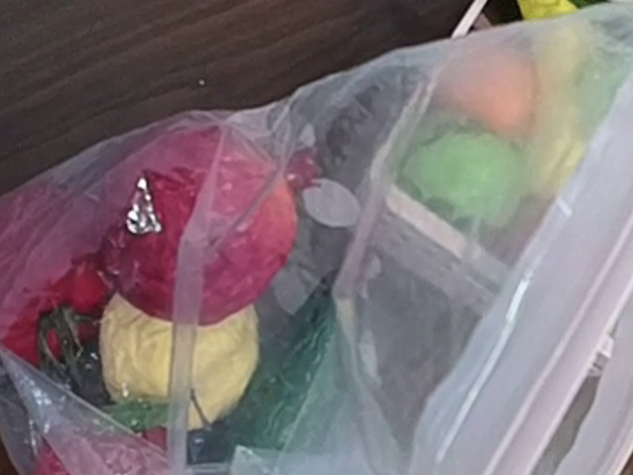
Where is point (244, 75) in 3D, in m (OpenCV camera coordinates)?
(-0.046, -0.100, 0.358)

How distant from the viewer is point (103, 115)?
0.328m

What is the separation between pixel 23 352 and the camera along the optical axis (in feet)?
0.781

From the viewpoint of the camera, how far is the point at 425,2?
0.414 meters

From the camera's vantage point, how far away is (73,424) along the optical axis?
230 mm

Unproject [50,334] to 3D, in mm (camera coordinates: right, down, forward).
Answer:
(-115, 38, 235)

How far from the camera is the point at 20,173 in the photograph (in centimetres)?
30.7

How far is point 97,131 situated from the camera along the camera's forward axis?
1.066 ft

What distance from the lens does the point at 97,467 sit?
229 mm

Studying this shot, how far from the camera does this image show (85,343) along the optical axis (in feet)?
0.756

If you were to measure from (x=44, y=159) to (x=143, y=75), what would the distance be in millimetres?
77

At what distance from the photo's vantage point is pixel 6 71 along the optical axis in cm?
31.9

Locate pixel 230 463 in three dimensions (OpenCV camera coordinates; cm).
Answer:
(-4.3, 10.3, 26.2)
